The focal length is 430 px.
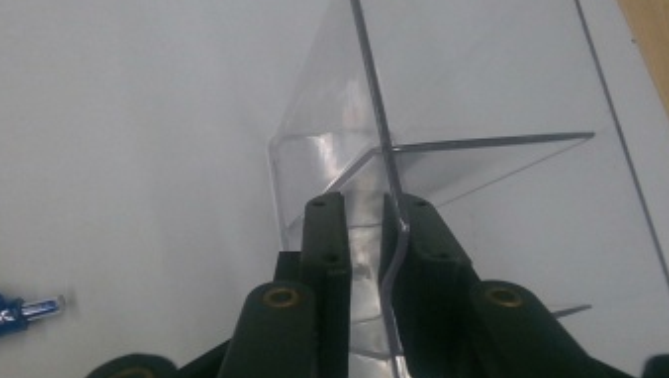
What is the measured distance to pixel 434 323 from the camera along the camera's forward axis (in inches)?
2.95

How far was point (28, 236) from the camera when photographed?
0.144 m

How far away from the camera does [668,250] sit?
245 millimetres

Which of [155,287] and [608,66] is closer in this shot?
[155,287]

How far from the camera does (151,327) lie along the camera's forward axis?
0.487 ft

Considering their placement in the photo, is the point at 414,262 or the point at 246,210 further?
the point at 246,210

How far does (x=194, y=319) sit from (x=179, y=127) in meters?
0.075

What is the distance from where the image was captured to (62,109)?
158 millimetres

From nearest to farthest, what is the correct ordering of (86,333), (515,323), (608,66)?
(515,323)
(86,333)
(608,66)

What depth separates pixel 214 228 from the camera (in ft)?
0.541

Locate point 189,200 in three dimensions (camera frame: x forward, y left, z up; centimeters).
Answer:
(16.5, 5.6, -0.5)

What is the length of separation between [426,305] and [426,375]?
13mm

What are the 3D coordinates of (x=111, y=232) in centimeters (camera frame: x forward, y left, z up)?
(15.3, 8.1, -1.6)

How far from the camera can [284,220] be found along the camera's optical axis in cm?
17.5

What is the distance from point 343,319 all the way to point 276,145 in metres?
0.119

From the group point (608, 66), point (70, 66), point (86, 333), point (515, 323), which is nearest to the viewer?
point (515, 323)

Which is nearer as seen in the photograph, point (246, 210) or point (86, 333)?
point (86, 333)

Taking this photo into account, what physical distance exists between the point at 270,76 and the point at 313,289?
137mm

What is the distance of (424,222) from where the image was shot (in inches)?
3.38

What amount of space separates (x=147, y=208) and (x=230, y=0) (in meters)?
0.101

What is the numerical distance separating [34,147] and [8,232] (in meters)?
0.032

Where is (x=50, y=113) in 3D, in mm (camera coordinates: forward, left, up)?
(156, 106, 28)

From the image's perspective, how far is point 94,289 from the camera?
0.478 feet
